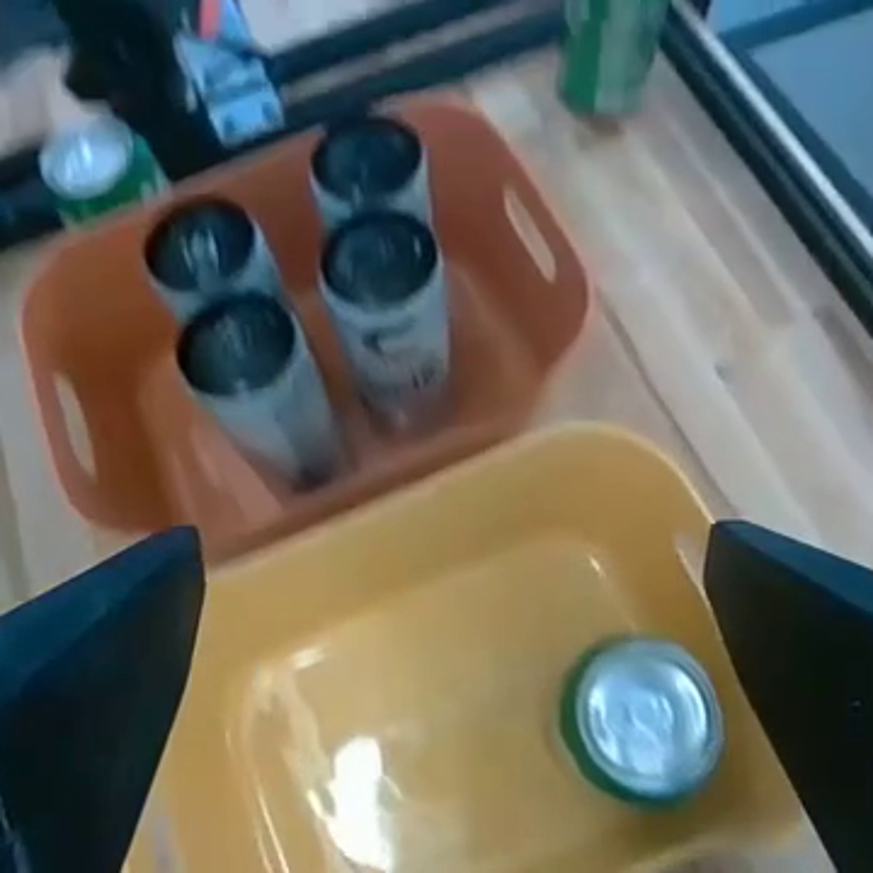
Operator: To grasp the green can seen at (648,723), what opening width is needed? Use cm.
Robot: 6.1
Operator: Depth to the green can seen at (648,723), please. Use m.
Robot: 0.301
